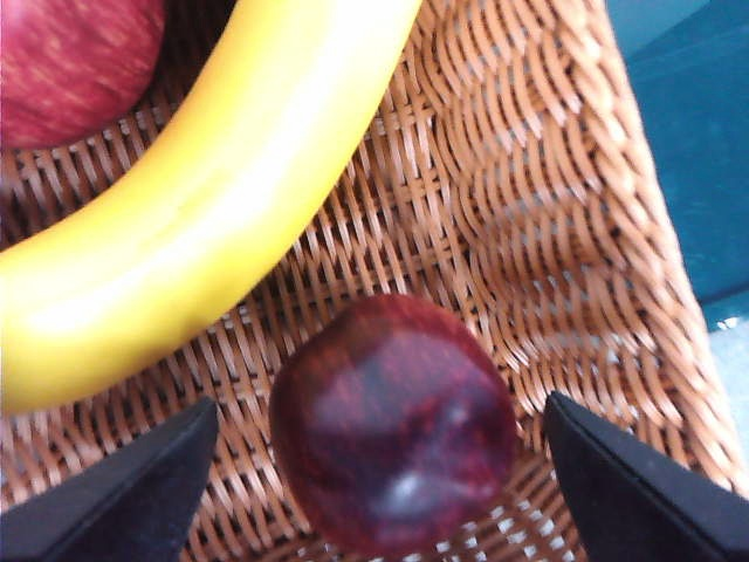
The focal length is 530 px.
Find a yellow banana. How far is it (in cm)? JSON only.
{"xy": [200, 221], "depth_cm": 12.5}
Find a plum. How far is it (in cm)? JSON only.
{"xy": [391, 427], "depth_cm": 11.1}
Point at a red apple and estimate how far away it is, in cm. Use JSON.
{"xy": [69, 64], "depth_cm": 11.4}
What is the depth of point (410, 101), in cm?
17.7
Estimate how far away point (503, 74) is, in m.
0.147
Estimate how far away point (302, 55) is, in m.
0.123
